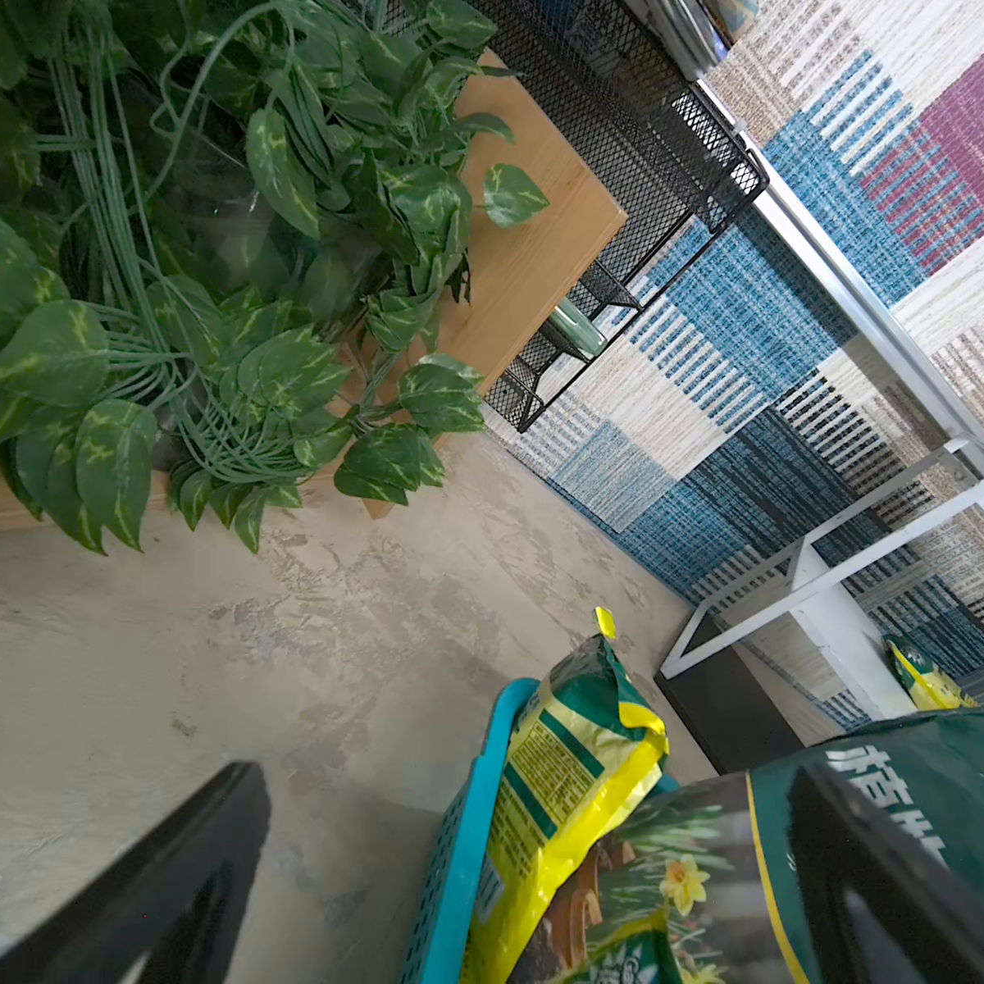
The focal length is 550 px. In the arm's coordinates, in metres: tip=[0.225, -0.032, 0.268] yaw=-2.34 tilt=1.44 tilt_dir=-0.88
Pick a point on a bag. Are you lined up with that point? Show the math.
Bag: at (589, 743)
Where the gripper would land, going straight down: below the image
Offset right in the image: about 0.120 m
Offset up in the image: about 0.094 m
Image right, in the arm's axes = (cos(yaw), sin(yaw)) = (cos(-2.34), sin(-2.34)) = (-0.696, -0.718)
Image up, in the arm's axes = (-sin(yaw), cos(yaw)) = (0.718, -0.696)
Move = offset right * image right + offset up * image up = 0.120 * (-0.696, -0.718) + 0.094 * (0.718, -0.696) = (-0.016, -0.152) m
Goal = tip + move = (0.225, -0.032) + (-0.016, -0.152) = (0.209, -0.184) m
Length of the move = sqrt((-0.016)^2 + (-0.152)^2) = 0.153 m
Lined up (within 0.02 m)? 0.153 >= 0.02, so no
